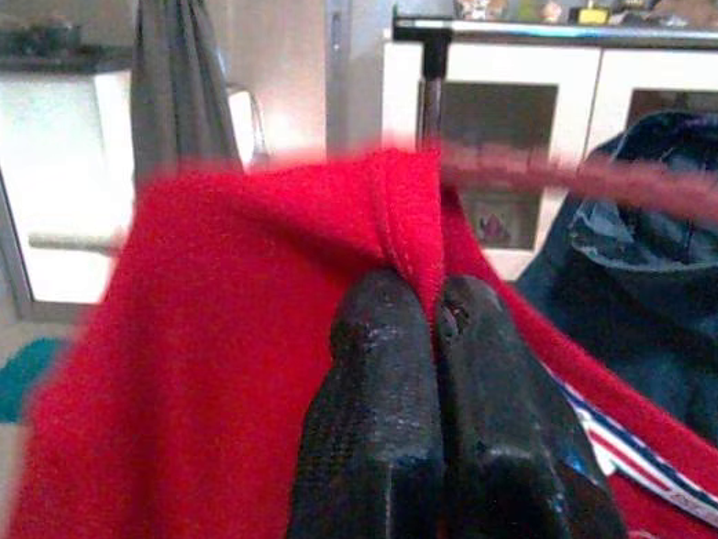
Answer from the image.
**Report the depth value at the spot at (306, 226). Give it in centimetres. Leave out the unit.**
9.7

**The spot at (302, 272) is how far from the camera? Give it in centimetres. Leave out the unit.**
10.4

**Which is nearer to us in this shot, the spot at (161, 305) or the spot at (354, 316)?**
spot at (354, 316)

